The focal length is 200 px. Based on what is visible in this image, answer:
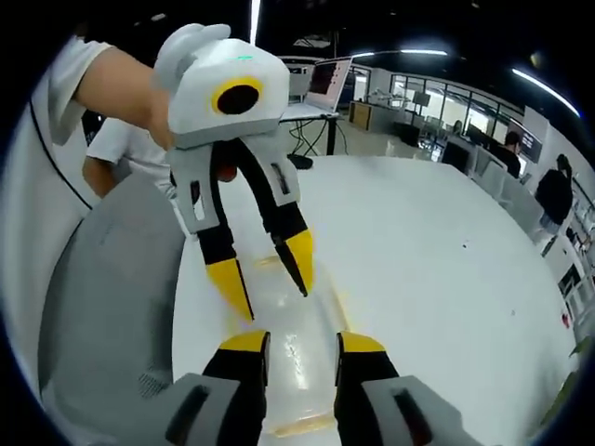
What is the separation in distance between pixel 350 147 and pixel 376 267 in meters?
3.321

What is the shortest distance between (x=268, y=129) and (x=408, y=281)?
295mm

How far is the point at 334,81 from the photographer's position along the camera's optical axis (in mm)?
558

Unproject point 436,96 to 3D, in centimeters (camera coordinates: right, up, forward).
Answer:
(349.1, 356.6, 303.8)

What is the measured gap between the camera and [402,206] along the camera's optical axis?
43.6cm

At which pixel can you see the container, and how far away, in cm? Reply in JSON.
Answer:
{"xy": [293, 358], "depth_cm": 20.1}

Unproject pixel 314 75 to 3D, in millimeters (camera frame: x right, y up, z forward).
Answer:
(76, 757, 687)

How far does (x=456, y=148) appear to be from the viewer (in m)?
2.650

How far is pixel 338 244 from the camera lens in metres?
0.338

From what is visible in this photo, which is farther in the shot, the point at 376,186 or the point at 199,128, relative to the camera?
the point at 376,186

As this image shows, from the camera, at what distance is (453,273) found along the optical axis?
0.937 ft

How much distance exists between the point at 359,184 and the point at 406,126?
4.849 meters

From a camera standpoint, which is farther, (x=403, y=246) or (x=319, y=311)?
(x=403, y=246)

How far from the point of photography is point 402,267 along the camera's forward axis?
0.302 metres

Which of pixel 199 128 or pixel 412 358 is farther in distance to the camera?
pixel 412 358

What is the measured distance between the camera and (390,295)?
263 mm

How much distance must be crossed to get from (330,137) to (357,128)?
4433 millimetres

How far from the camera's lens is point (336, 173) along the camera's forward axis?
54.8 cm
